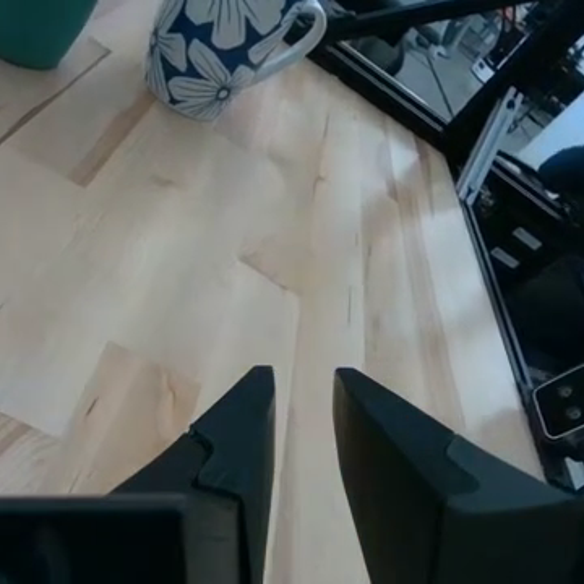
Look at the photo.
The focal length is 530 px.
For the blue mug to get to the green cup, it must be dragged across the image to the left.
The vertical direction in the image that takes the gripper away from the blue mug is down.
